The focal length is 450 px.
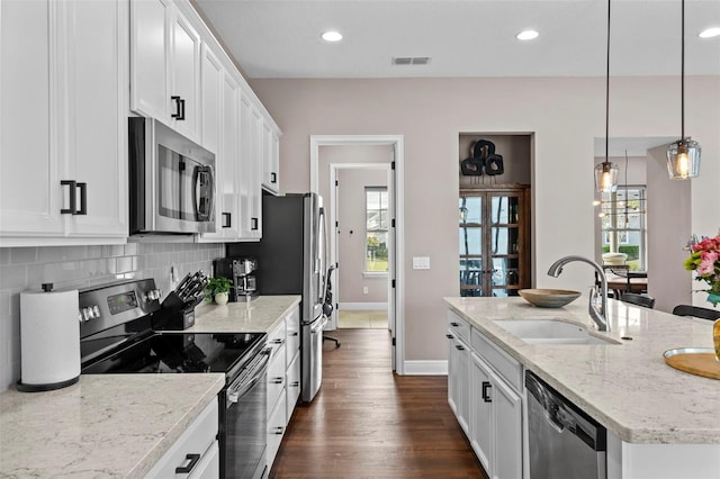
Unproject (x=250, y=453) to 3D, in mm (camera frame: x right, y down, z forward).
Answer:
(-457, 893, 1888)

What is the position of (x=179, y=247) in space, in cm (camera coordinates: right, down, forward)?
(-109, 5, 274)

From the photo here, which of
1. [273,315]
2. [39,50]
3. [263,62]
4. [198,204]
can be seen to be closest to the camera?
[39,50]

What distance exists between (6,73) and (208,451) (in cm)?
114

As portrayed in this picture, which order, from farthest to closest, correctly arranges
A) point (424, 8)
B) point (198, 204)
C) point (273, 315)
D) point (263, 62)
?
point (263, 62) > point (424, 8) > point (273, 315) > point (198, 204)

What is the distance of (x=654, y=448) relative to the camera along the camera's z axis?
1137mm

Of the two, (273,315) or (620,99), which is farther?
(620,99)

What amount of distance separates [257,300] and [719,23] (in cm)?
409

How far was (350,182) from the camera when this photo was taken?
802 cm

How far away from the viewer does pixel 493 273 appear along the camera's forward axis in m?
5.34

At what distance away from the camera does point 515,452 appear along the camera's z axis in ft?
6.15

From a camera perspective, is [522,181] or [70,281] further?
[522,181]

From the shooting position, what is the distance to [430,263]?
179 inches

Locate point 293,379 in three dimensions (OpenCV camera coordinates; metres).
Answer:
(-0.47, 0.98, 3.18)

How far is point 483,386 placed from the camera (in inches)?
91.2

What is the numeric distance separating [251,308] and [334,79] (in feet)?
8.69

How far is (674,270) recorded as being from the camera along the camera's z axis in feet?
16.6

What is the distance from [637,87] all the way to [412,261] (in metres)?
2.86

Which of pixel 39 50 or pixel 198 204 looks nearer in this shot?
pixel 39 50

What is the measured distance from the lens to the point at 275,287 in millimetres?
3566

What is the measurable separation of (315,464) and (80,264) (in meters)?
1.75

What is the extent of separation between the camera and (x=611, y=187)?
9.68 ft

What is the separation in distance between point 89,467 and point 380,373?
3721 millimetres
